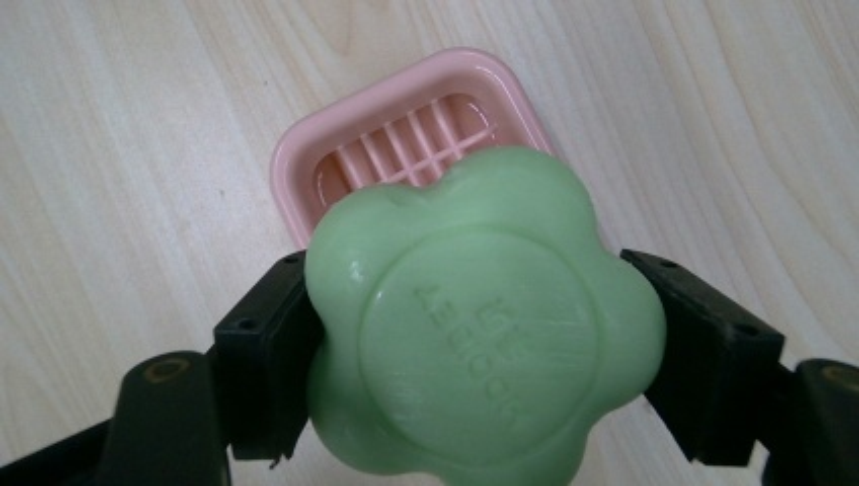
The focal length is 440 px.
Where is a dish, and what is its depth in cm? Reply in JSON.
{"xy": [304, 152], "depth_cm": 13.8}
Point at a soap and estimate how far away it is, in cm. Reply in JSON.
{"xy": [483, 329], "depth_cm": 6.7}
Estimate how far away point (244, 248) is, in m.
0.169
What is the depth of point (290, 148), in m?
0.136
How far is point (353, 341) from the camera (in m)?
0.071
